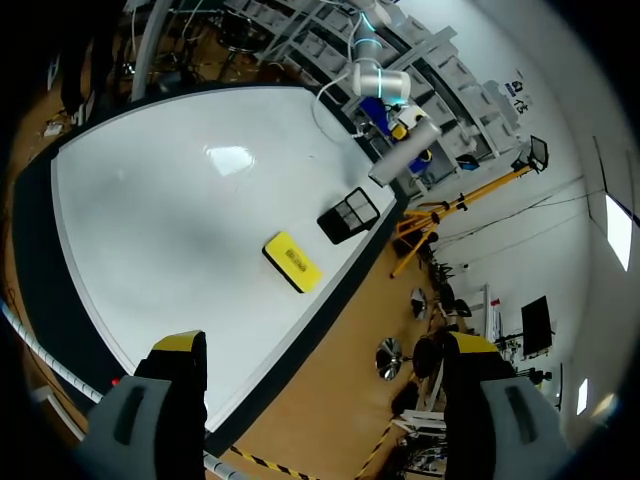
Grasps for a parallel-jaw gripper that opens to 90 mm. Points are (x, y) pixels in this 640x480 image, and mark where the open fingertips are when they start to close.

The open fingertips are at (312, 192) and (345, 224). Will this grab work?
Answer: No

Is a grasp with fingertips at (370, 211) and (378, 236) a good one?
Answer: No

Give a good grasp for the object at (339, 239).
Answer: [[336, 200], [362, 234]]

